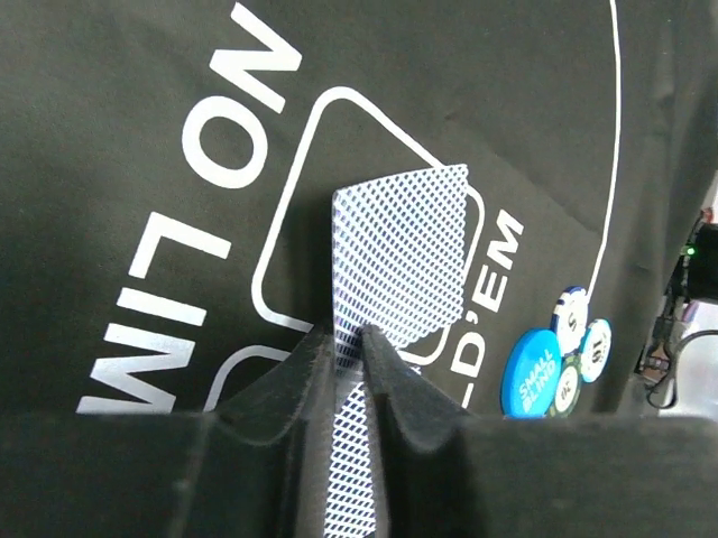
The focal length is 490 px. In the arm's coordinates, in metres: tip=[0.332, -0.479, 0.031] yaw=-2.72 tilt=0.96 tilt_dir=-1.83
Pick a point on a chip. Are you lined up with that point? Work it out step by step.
Chip: pixel (596, 346)
Spot straight below the gripper: (346, 331)
Offset right in the image ≈ 0.205 m
Offset up in the image ≈ -0.054 m
Image right, in the arm's axes = (cos(yaw), sin(yaw)) = (cos(-2.72), sin(-2.72)) = (-0.912, -0.409)
Image up, in the arm's axes = (-sin(yaw), cos(yaw)) = (0.409, -0.912)
Move = offset right × image right + offset up × image up = 0.205 × (-0.912, -0.409) + (-0.054) × (0.409, -0.912) = (-0.209, -0.035) m
Goal = tip + move = (0.332, -0.479) + (-0.209, -0.035) = (0.123, -0.514) m
Length of the move = √((-0.209)² + (-0.035)²) = 0.212 m
Lined up (within 0.02 m)? 0.212 ≥ 0.02, so no
